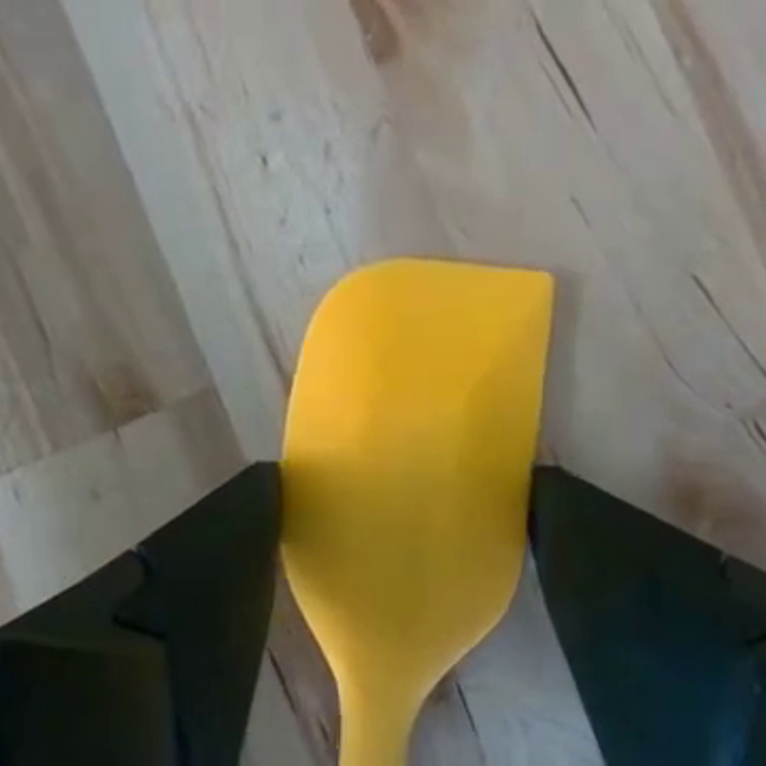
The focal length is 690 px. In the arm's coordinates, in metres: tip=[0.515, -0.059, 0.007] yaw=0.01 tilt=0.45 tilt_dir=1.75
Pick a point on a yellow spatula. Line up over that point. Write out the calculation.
Yellow spatula: at (418, 458)
Spot straight below the gripper: (407, 509)
Offset right in the picture: about 0.002 m
Offset up in the picture: about 0.008 m
Picture right, in the arm's axes = (cos(yaw), sin(yaw)) = (cos(0.01), sin(0.01)) = (1.000, 0.010)
Picture up, in the arm's axes = (-sin(yaw), cos(yaw)) = (-0.010, 1.000)
Move = offset right * picture right + offset up * picture up = 0.002 * (1.000, 0.010) + 0.008 * (-0.010, 1.000) = (0.002, 0.008) m
Target = tip + move = (0.515, -0.059) + (0.002, 0.008) = (0.517, -0.051) m
Distance to move = sqrt(0.002^2 + 0.008^2) = 0.008 m
Lined up before the move (within 0.02 m)? 0.008 < 0.02, so yes
